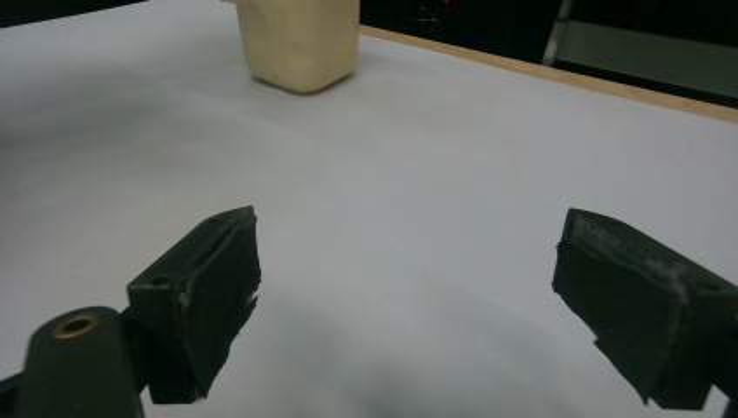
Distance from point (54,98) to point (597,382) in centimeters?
Roughly 41.6 centimeters
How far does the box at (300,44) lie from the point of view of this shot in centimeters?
Roughly 29.3 centimeters
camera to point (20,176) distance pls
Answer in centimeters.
Roughly 23.1 centimeters
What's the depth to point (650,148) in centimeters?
Roughly 27.7 centimeters
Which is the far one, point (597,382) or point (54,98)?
Point (54,98)
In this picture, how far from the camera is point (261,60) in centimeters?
Roughly 32.0 centimeters
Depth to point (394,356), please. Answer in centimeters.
Roughly 15.1 centimeters
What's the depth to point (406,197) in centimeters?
Roughly 22.7 centimeters
